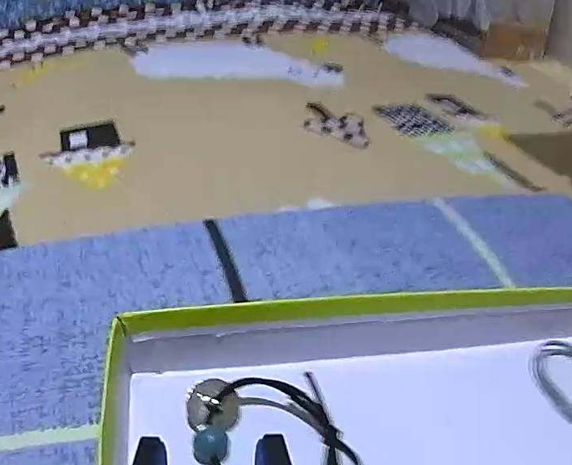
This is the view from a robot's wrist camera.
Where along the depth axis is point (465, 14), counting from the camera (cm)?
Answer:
111.0 cm
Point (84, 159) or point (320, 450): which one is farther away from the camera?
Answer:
point (84, 159)
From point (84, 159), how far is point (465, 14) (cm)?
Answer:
102.5 cm
